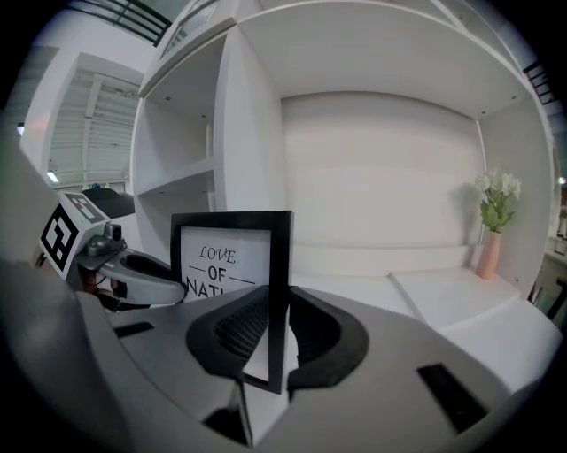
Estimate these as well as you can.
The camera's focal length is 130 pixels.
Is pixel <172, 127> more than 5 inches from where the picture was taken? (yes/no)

yes

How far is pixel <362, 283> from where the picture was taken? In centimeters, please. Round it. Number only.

28

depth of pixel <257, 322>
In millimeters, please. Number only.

89

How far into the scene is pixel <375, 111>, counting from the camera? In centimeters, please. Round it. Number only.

25

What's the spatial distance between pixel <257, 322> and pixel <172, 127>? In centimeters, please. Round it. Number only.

47

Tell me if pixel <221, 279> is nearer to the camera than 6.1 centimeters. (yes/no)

no

